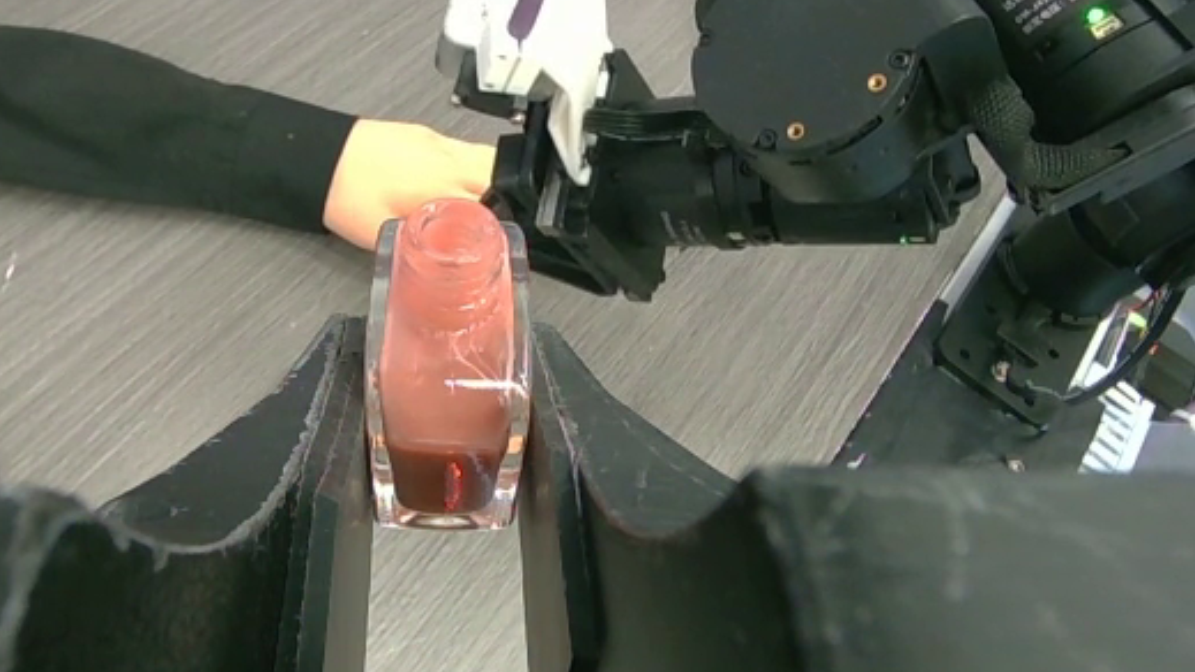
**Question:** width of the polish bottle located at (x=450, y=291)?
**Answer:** Around 0.8 in across.

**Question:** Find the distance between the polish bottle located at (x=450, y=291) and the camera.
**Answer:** Depth: 4.2 in.

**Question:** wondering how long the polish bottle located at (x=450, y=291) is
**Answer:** Somewhere around 1.7 in.

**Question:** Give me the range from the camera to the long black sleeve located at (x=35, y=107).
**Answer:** I'd estimate 18.0 in.

